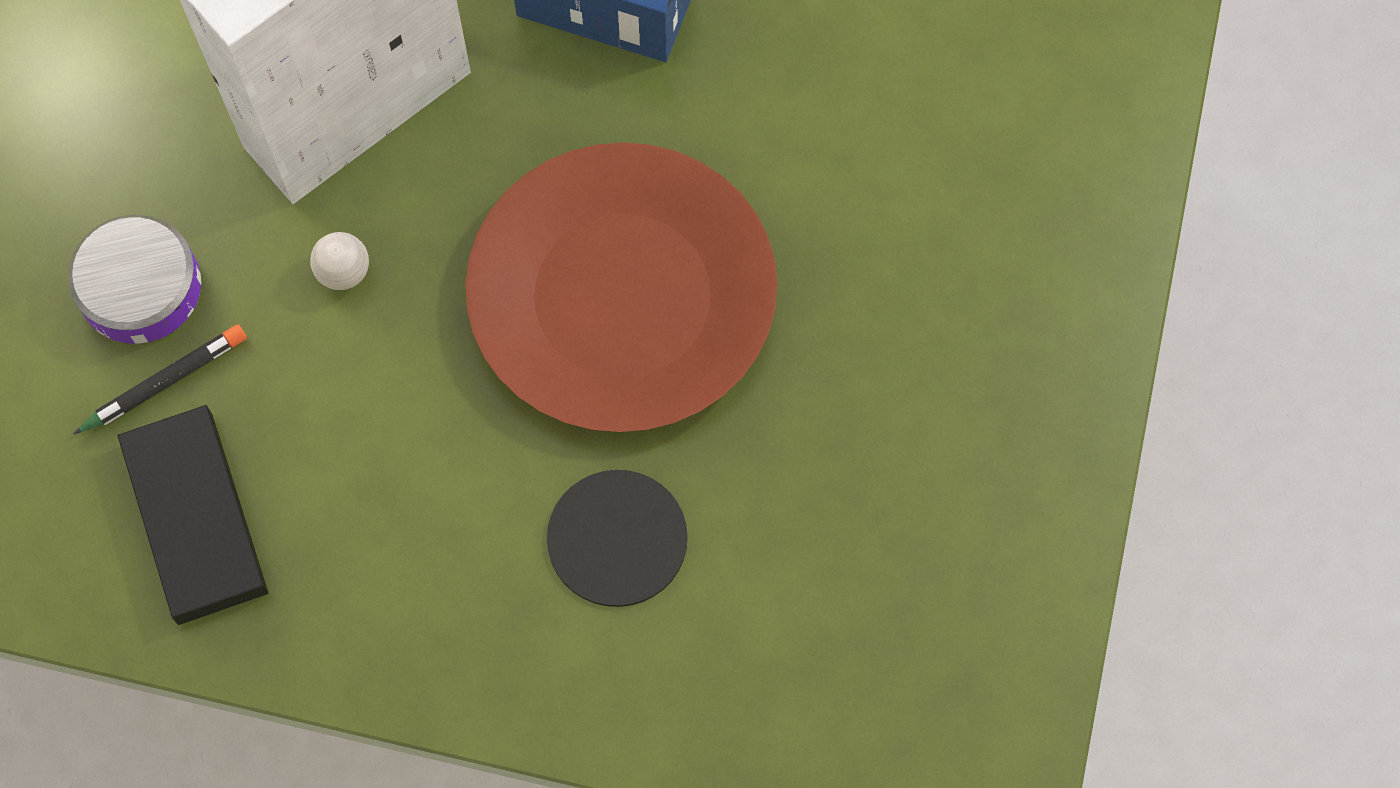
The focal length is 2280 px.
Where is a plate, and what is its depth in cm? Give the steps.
Position in the image: (621, 287)
Opposite edges: (471, 324), (771, 249)
Span in pixels = √((771 − 471)² + (324 − 249)²) = 309 px
Actual span ≈ 21.2 cm
Depth = focal length × actual span / span in pixels = 2280 × 21.2 / 309 = 156.4 cm
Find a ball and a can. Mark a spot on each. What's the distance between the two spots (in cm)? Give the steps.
Ball: at (339, 261), depth ≈ 154.5 cm
Can: at (134, 279), depth ≈ 154.4 cm
Difference in the image plane ≈ 13.9 cm
Depth difference = 154.5 − 154.4 = 0.1 cm
Total distance = √(difference in the image plane² + depth difference²) = √(13.9² + 0.1²) = 13.9 cm
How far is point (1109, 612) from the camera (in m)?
1.505
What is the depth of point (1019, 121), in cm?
162.3
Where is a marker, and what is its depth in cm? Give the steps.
Position in the image: (164, 378)
Opposite edges: (73, 433), (242, 331)
Span in pixels = √((242 − 73)² + (433 − 331)²) = 197 px
Actual span ≈ 13.2 cm
Depth = focal length × actual span / span in pixels = 2280 × 13.2 / 197 = 152.8 cm
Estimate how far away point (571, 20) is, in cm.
162.7
